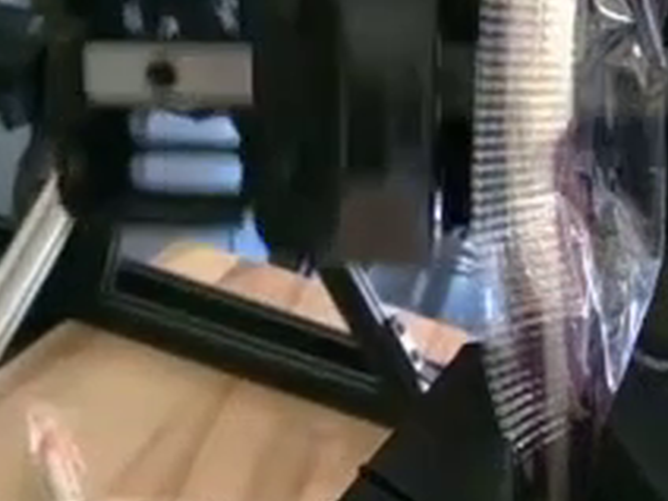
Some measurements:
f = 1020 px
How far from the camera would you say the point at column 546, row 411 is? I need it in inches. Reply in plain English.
In camera coordinates, the point at column 546, row 411 has a depth of 3.5 in.
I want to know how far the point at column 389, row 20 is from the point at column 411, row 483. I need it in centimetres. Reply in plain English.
The distance separating the point at column 389, row 20 and the point at column 411, row 483 is roughly 9.1 cm.
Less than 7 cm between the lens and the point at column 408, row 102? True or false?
false
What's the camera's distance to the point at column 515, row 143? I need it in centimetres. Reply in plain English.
The point at column 515, row 143 sits 8.6 cm from the camera.
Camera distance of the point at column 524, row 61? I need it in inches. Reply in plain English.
The distance from the camera to the point at column 524, row 61 is 3.3 in.
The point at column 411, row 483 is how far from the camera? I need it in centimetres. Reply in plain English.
The distance from the camera to the point at column 411, row 483 is 7.4 cm.
